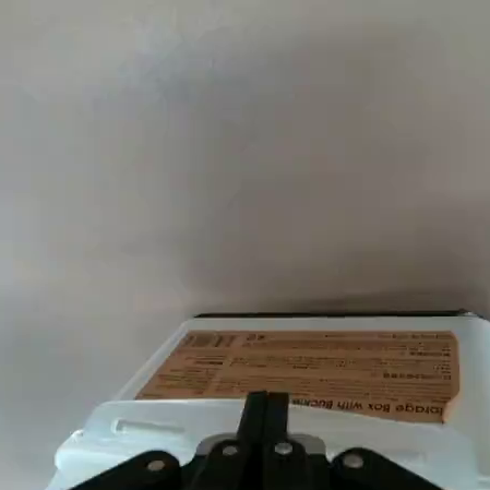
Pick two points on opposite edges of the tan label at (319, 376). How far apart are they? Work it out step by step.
Physical size ≈ 15.3 cm
Edge pixels: (154, 375), (459, 377)
Apparent size = sqrt((459 - 154)^2 + (377 - 375)^2) = 305 px
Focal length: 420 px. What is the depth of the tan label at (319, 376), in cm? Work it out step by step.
Depth = focal length * physical size / apparent size = 420 * 15.3 / 305 = 21.1 cm
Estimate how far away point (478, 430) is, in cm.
15.6
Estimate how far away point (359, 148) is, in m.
0.20
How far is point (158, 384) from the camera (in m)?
0.22
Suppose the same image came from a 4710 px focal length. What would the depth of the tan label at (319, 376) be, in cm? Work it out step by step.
Depth = focal length * physical size / apparent size = 4710 * 15.3 / 305 = 236.3 cm
